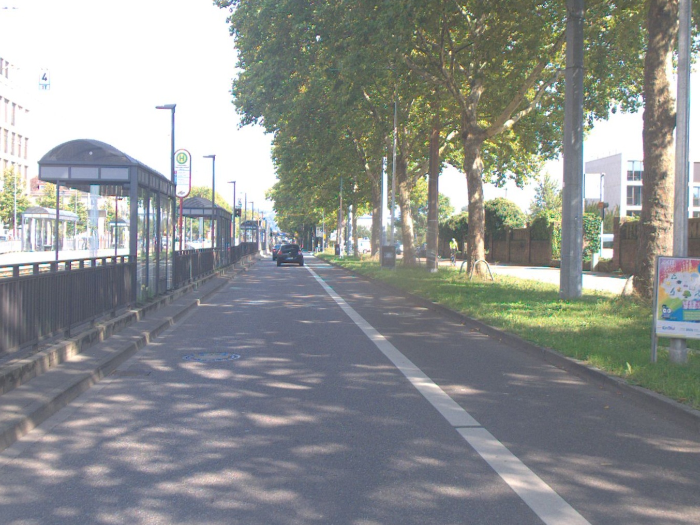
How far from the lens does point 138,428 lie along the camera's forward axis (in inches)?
277

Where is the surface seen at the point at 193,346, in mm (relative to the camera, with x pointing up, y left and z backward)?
(-1211, 2371, -12589)

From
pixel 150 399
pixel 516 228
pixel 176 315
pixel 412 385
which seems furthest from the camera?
pixel 516 228

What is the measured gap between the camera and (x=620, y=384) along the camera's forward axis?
8793 mm

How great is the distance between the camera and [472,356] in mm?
11273

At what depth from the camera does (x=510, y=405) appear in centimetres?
795

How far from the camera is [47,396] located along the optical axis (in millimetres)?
7722

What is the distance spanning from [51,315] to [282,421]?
3872 millimetres

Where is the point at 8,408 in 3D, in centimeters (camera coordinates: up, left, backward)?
(-120, 295, -710)

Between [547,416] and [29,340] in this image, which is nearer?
[547,416]

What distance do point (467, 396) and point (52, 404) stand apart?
3.96m

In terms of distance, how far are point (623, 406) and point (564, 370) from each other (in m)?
2.08

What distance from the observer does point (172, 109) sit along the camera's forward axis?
21796 mm

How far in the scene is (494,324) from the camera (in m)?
14.2

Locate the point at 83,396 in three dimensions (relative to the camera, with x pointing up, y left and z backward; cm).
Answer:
(-131, 272, -842)

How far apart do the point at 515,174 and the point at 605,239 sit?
15613mm

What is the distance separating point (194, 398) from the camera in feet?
27.4

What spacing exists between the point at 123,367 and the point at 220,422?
3789mm

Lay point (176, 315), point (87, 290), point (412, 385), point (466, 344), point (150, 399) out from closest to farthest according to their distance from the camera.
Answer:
point (150, 399) → point (412, 385) → point (87, 290) → point (466, 344) → point (176, 315)

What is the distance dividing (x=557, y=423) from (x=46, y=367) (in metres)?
5.31

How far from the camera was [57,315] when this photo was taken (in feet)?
32.2

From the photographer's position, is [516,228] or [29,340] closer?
[29,340]

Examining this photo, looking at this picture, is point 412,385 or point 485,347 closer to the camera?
point 412,385
